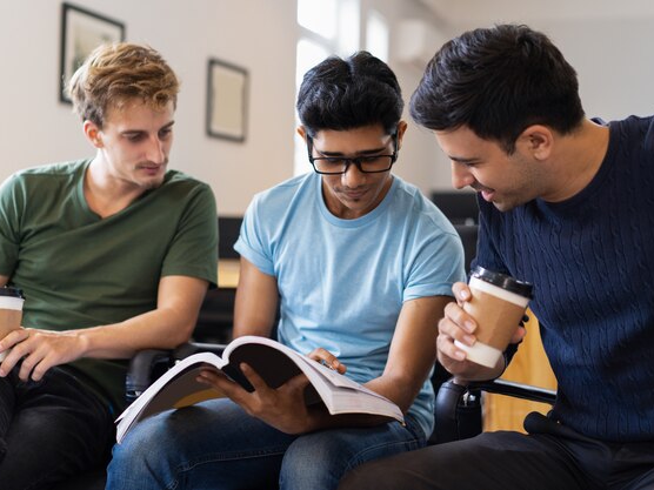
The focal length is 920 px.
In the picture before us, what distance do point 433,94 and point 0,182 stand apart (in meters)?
2.93

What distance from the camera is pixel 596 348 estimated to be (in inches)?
60.1

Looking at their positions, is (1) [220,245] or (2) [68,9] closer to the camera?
(1) [220,245]

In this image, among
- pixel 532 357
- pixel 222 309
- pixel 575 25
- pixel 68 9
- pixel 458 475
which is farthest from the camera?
pixel 575 25

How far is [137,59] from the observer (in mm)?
2079

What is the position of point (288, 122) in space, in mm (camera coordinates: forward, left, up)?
(6653, 276, 882)

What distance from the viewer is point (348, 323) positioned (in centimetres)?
180

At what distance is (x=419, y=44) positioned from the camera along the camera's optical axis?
8.71 meters

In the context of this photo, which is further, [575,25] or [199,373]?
[575,25]

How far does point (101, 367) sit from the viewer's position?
2000 mm

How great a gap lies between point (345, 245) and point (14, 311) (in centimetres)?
64

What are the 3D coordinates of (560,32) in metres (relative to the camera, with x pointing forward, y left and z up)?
(9.59, -2.41, 2.20)

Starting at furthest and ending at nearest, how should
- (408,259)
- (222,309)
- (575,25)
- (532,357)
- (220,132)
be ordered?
(575,25), (220,132), (222,309), (532,357), (408,259)

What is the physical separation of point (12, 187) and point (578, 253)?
4.23 ft

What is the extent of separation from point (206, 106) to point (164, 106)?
3517 mm

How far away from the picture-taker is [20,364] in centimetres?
183

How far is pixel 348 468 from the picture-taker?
59.9 inches

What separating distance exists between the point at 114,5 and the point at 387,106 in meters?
3.27

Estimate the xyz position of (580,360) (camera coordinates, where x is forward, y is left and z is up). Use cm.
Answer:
(156, -43, -19)

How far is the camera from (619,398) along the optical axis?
1522 mm

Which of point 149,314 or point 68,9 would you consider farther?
point 68,9

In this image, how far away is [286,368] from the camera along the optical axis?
4.88 feet

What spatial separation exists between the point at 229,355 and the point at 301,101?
56 centimetres
